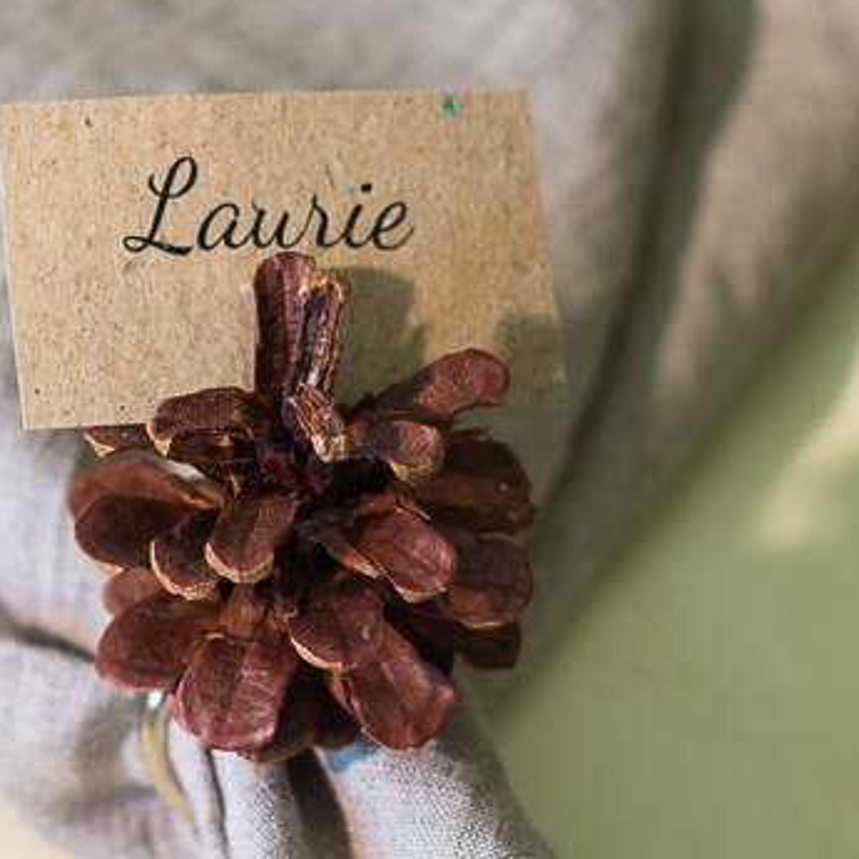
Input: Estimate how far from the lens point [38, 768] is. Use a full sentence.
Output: In camera coordinates, point [38, 768] has a depth of 32.8 cm.
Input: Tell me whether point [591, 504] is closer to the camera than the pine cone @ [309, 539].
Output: No
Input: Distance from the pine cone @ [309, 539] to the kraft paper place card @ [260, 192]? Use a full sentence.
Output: The real-world distance between the kraft paper place card @ [260, 192] and the pine cone @ [309, 539] is approximately 4.2 cm.
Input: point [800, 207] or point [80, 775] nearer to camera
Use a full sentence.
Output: Between point [80, 775] and point [800, 207], the nearer to the camera turns out to be point [80, 775].
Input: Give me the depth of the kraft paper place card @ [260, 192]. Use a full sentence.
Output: Measured from the camera, the kraft paper place card @ [260, 192] is 29.7 cm away.
